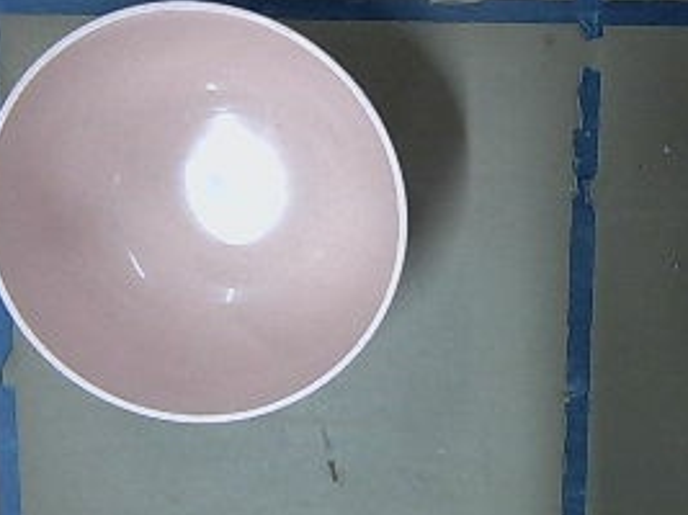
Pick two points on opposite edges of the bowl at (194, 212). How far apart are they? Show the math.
Actual size ≈ 14.8 cm
Opposite edges: (193, 1), (193, 421)
Apparent size = 421 − 1 = 420 px
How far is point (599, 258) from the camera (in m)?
0.487
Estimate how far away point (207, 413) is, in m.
0.426
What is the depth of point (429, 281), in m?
0.489
